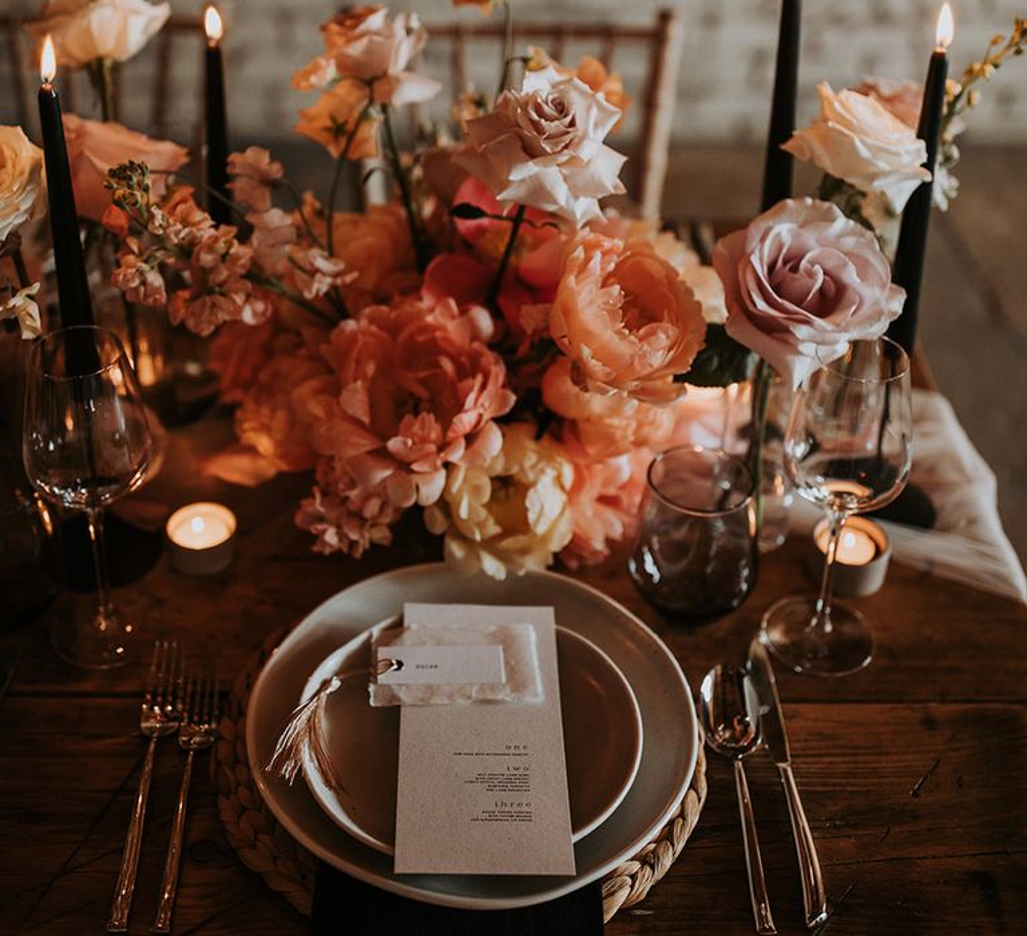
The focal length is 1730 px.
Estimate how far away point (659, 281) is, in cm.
109.9
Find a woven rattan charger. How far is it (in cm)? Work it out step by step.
Pixel: (302, 864)
Edge pixels: (218, 792), (675, 856)
Size in pixels = √((675 − 218)² + (856 − 792)²) = 461 px
Actual size ≈ 28.0 cm
Distance from the camera = focal length × actual size ÷ size in pixels = 1730 × 28.0 ÷ 461 = 105.1 cm
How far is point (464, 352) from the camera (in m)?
1.15
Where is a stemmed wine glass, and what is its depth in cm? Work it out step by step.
Pixel: (86, 461)
Edge pixels: (80, 325), (99, 667)
Size in pixels = √((99 − 80)² + (667 − 325)²) = 343 px
Actual size ≈ 22.1 cm
Distance from the camera = focal length × actual size ÷ size in pixels = 1730 × 22.1 ÷ 343 = 111.5 cm
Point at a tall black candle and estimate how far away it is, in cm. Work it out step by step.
Pixel: (60, 202)
Edge pixels: (47, 36), (76, 322)
Size in pixels = √((76 − 47)² + (322 − 36)²) = 287 px
Actual size ≈ 18.1 cm
Distance from the camera = focal length × actual size ÷ size in pixels = 1730 × 18.1 ÷ 287 = 109.1 cm
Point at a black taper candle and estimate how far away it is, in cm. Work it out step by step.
Pixel: (920, 205)
Edge pixels: (907, 352), (939, 26)
Size in pixels = √((939 − 907)² + (352 − 26)²) = 328 px
Actual size ≈ 22.2 cm
Distance from the camera = focal length × actual size ÷ size in pixels = 1730 × 22.2 ÷ 328 = 117.1 cm
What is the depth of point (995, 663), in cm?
120.5
